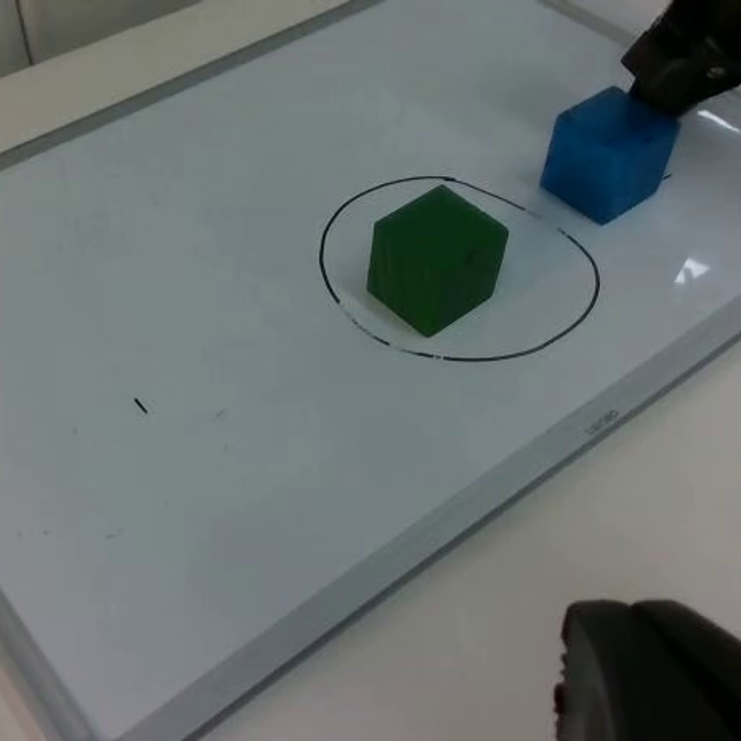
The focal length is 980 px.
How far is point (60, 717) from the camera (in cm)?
39.6
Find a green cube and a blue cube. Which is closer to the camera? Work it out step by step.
Green cube: at (440, 259), depth ≈ 49.7 cm
Blue cube: at (608, 153), depth ≈ 55.6 cm
Depths: 49.7 < 55.6
Closer: green cube
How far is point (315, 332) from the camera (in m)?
0.533
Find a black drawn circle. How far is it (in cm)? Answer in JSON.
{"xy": [451, 358], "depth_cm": 51.7}
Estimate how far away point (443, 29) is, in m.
0.737
